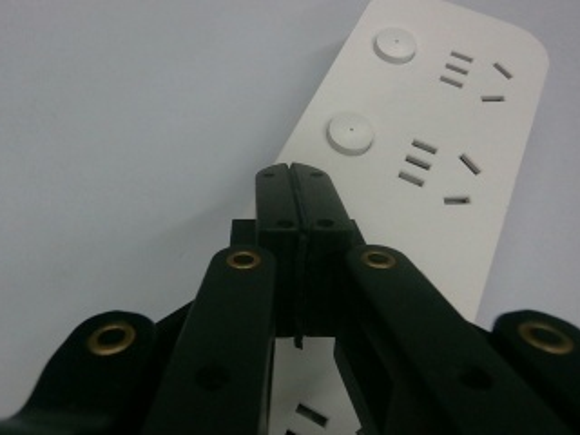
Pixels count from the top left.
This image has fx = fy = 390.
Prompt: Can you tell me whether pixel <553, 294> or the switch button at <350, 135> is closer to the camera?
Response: switch button at <350, 135>

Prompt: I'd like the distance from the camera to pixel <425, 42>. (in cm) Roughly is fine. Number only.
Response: 14

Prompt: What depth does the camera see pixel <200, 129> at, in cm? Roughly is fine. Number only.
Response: 16

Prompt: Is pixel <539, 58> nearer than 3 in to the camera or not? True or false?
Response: false

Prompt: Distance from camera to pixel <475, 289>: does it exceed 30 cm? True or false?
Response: false

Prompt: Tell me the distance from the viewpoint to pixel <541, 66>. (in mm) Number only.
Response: 142

